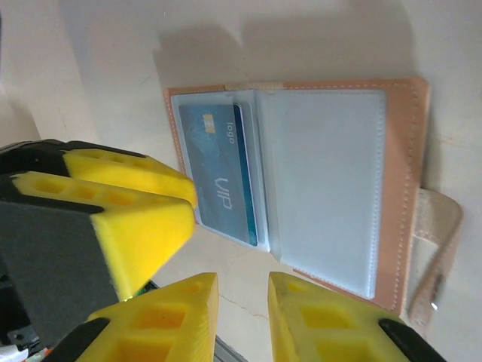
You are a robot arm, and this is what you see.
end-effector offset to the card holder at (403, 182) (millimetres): right by 59 / up by 23 / forward by 30
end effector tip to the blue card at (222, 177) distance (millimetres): 90
